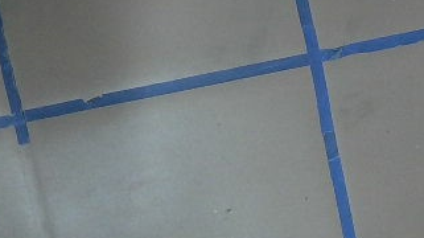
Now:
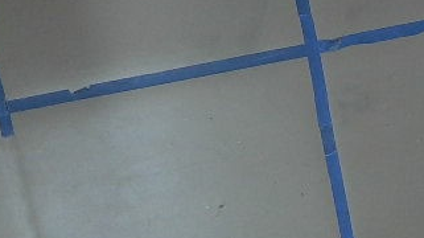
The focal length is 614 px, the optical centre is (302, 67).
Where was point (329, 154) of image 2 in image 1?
[332, 159]
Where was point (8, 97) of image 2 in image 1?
[25, 106]
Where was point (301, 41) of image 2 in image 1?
[304, 51]
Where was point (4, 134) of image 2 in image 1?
[21, 142]
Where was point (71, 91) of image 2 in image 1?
[85, 101]
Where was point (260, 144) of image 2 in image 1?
[266, 150]
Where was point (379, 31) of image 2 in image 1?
[378, 40]
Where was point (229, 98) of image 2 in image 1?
[235, 106]
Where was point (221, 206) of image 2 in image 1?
[228, 211]
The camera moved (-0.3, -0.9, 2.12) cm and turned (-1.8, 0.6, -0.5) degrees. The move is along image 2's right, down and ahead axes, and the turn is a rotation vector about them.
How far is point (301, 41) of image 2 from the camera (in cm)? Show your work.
In image 1: (304, 51)
Lens distortion: small
With the camera's turn undone = (304, 51) rotated by (1.8, -0.6, 0.5) degrees = (298, 32)
Disparity in y = 32 - 41 = -9 px, too small to triangulate
Estimated depth ≈ 47.4 cm
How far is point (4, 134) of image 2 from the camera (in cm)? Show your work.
In image 1: (21, 142)
Lens distortion: small
With the camera's turn undone = (21, 142) rotated by (1.8, -0.6, 0.5) degrees = (14, 120)
Disparity in y = 120 - 134 = -14 px
Pixels from centre = 120 - 67 = 53 px
Depth = (focal length * move down - pixels from centre * move ahead) / disparity = (614 * (-0.9) - 53 * 2.12) / (-14) = (-552.6 - 112.36) / (-14) = -664.96 / (-14) = 47.5 cm
